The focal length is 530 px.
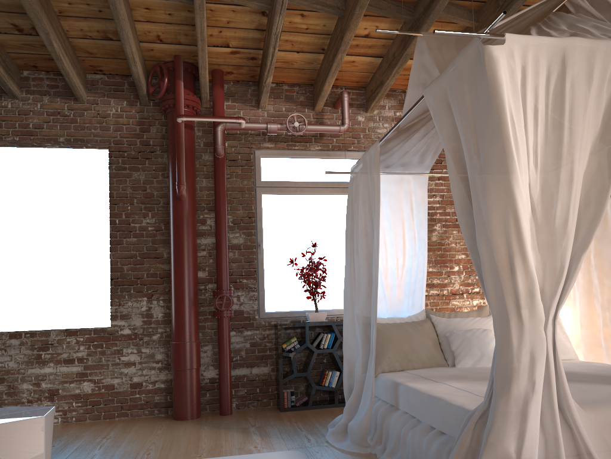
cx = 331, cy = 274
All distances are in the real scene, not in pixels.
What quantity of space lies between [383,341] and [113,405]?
2789 mm

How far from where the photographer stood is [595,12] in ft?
9.76

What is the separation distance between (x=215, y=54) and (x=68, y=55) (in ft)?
4.13

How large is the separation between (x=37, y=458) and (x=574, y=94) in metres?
3.09

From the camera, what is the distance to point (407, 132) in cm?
392

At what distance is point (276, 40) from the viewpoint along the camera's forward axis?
427cm

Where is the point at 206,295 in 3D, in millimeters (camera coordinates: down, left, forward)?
(205, 1255, 5287)

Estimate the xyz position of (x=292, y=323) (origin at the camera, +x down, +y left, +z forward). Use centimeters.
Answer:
(47, 38, 515)

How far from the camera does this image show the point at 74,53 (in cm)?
476

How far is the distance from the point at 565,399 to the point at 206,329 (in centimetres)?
383

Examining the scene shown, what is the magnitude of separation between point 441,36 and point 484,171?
4.51 feet

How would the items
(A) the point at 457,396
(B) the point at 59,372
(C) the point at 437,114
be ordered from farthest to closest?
(B) the point at 59,372 → (A) the point at 457,396 → (C) the point at 437,114

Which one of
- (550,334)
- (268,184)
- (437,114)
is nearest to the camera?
(550,334)

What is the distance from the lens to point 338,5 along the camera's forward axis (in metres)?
4.21

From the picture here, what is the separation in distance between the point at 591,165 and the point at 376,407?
2.17m

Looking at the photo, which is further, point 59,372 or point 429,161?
point 59,372

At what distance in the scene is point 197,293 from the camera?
506cm

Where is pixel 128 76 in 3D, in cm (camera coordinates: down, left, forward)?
(-198, 204, 526)

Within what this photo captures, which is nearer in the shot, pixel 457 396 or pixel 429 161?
pixel 457 396

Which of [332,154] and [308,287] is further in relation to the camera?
[332,154]

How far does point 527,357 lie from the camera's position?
6.93 feet

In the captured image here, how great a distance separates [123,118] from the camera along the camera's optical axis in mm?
5227

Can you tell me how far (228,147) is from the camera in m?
5.43
